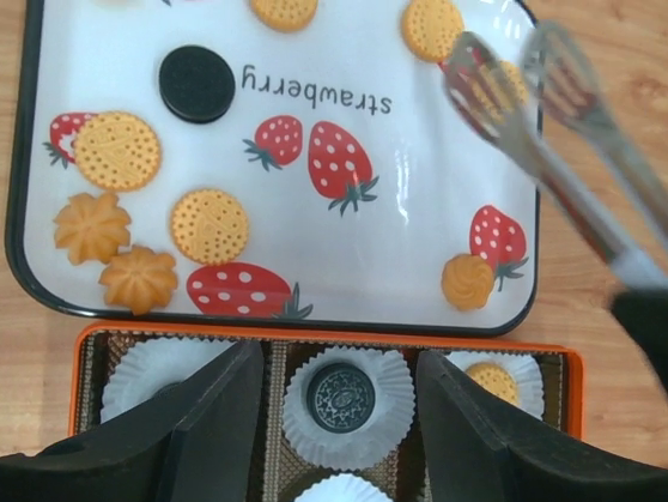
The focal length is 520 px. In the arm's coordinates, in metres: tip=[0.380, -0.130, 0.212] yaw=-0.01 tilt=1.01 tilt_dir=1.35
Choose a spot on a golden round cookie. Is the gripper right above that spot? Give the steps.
Golden round cookie: at (117, 146)
Spot straight below the gripper: (241, 349)
Offset right in the image: about -0.081 m
Offset up in the image: about 0.118 m
Image right, in the arm's axes = (cos(yaw), sin(yaw)) = (cos(-0.01), sin(-0.01)) = (1.000, -0.010)
Image up, in the arm's axes = (-sin(yaw), cos(yaw)) = (0.010, 1.000)
Move = offset right * image right + offset up * image up = -0.081 * (1.000, -0.010) + 0.118 * (0.010, 1.000) = (-0.080, 0.119) m
Target = tip + move = (0.380, -0.130) + (-0.080, 0.119) = (0.300, -0.011) m
Length of the move = sqrt((-0.080)^2 + 0.119^2) = 0.143 m
Lined up (within 0.02 m)? 0.143 >= 0.02, so no
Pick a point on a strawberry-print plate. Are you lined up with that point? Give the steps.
Strawberry-print plate: at (389, 206)
Spot straight below the gripper: (241, 349)
Offset right in the image: about 0.100 m
Offset up in the image: about 0.104 m
Image right, in the arm's axes = (cos(yaw), sin(yaw)) = (cos(-0.01), sin(-0.01)) = (1.000, -0.010)
Image up, in the arm's axes = (-sin(yaw), cos(yaw)) = (0.010, 1.000)
Move = offset right * image right + offset up * image up = 0.100 * (1.000, -0.010) + 0.104 * (0.010, 1.000) = (0.101, 0.103) m
Target = tip + move = (0.380, -0.130) + (0.101, 0.103) = (0.481, -0.027) m
Length of the move = sqrt(0.101^2 + 0.103^2) = 0.144 m
Lined up (within 0.02 m)? 0.144 >= 0.02, so no
